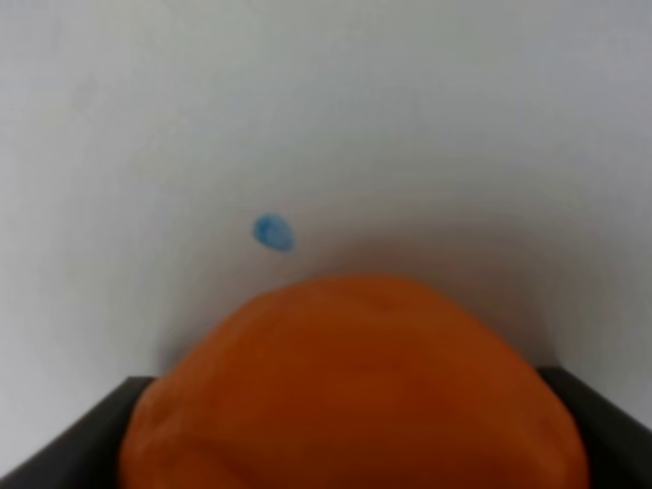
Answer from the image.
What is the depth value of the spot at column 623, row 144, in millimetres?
115 millimetres.

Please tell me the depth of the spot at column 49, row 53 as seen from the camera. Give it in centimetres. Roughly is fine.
11 centimetres.

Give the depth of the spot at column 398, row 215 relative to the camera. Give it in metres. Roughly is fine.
0.12 metres.

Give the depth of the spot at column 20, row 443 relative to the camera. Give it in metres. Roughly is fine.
0.09 metres.

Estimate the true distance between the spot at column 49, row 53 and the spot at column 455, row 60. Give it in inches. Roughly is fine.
3 inches.

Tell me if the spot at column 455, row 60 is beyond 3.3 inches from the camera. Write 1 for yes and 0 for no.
1

